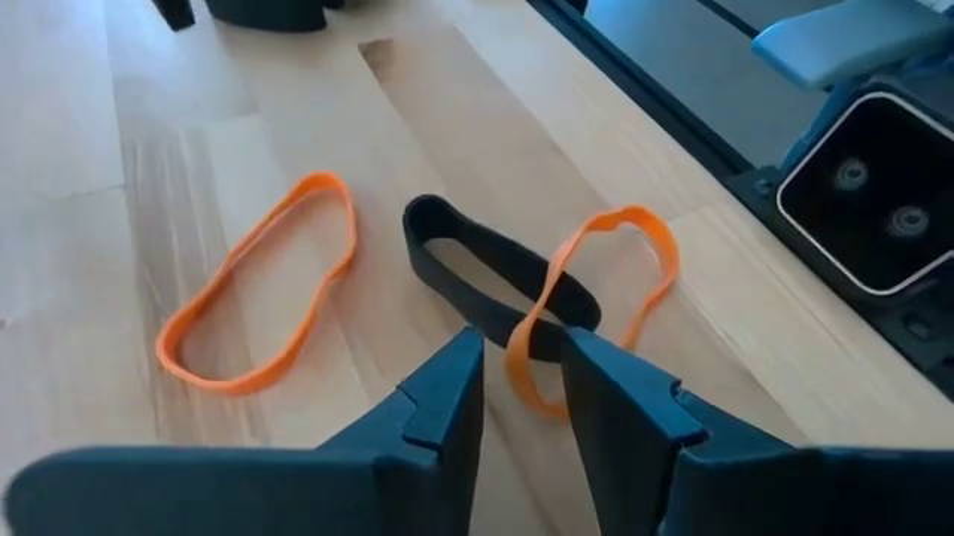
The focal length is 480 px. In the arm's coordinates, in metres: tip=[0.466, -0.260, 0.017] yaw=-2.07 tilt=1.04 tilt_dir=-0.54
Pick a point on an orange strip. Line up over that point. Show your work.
Orange strip: at (263, 377)
Where the gripper would land: (525, 356)
Error right in the picture ≈ -0.063 m
Error up in the picture ≈ 0.000 m
Picture right, in the arm's axes = (cos(yaw), sin(yaw)) = (cos(-2.07), sin(-2.07)) = (-0.479, -0.878)
Picture up, in the arm's axes = (-sin(yaw), cos(yaw)) = (0.878, -0.479)
Move = error right · picture right + error up · picture up = -0.063 · (-0.479, -0.878) + 0.000 · (0.878, -0.479) = (0.030, 0.055) m
New position = tip + move = (0.466, -0.260) + (0.030, 0.055) = (0.496, -0.205) m
Distance to move = √(0.030² + 0.055²) = 0.063 m
Lined up already (within 0.02 m)? 0.063 ≥ 0.02, so no
